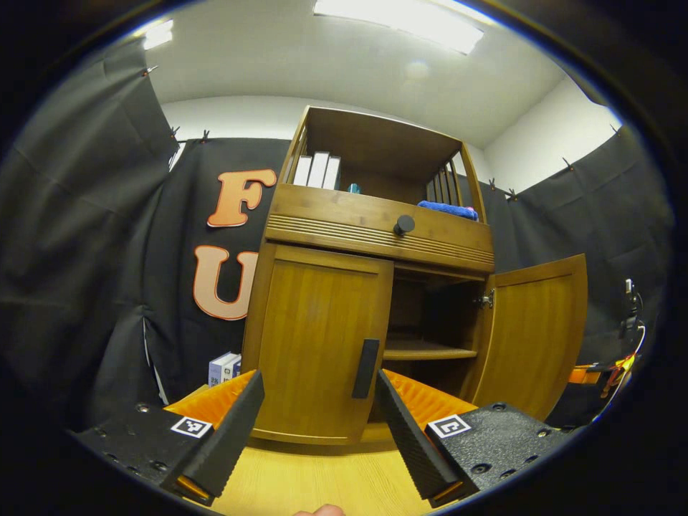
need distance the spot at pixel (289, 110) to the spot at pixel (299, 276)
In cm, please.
I get 231.8 cm.
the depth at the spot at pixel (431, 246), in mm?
I'd say 488 mm.
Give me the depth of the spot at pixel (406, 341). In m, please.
The depth is 0.686 m.
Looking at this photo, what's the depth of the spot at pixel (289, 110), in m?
Roughly 1.853 m from the viewpoint.
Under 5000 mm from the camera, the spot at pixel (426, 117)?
Yes
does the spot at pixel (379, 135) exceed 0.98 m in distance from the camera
No
